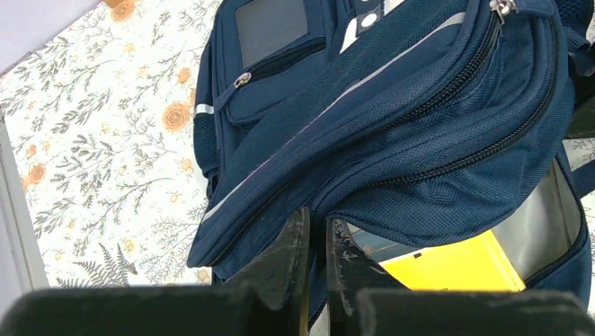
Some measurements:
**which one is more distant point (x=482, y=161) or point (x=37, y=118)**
Point (x=37, y=118).

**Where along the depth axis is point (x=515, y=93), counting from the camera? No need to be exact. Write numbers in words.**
Twelve centimetres.

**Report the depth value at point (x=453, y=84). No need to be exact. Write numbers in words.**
Twelve centimetres.

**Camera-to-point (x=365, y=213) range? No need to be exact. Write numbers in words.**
Thirteen centimetres.

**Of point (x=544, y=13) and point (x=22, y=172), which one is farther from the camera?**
Point (x=22, y=172).

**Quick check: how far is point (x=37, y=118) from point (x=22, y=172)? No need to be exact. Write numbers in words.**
Eight centimetres.

